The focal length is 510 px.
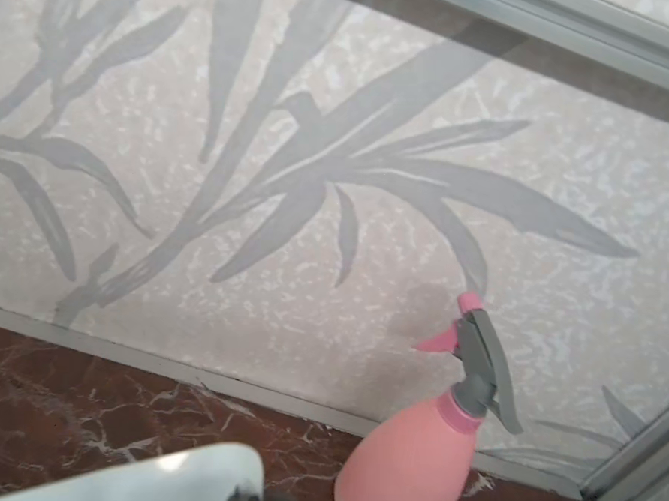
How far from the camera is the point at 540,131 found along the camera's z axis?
40.8 centimetres

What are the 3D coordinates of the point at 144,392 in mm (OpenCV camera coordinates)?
(-177, 122, 451)

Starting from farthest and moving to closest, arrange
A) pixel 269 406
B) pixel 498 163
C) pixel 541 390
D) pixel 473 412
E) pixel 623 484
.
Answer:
pixel 623 484 > pixel 541 390 > pixel 269 406 > pixel 498 163 > pixel 473 412

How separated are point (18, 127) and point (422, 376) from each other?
1.438ft

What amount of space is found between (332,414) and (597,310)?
0.871ft

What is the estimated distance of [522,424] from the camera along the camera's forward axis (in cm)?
58.6

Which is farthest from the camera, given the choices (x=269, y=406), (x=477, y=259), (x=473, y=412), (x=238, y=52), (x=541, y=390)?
(x=541, y=390)

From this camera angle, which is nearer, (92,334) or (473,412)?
(473,412)

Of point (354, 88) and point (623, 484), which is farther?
point (623, 484)

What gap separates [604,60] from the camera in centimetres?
34.9

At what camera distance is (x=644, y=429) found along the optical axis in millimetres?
589

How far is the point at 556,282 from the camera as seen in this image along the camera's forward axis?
48.7cm

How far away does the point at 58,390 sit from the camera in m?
0.417

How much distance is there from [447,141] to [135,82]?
0.802 feet

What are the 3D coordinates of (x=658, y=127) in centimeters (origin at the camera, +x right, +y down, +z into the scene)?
(23.2, -8.6, 41.1)

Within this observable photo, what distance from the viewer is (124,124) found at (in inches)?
15.05

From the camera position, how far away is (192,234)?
1.446ft

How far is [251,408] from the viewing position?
1.610ft

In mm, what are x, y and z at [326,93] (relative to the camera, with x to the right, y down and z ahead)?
(-8, -111, 380)

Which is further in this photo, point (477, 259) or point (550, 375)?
point (550, 375)

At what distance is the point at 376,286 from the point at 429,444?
138mm

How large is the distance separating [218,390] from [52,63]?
1.034 feet

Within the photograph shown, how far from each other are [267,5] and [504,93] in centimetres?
18.2
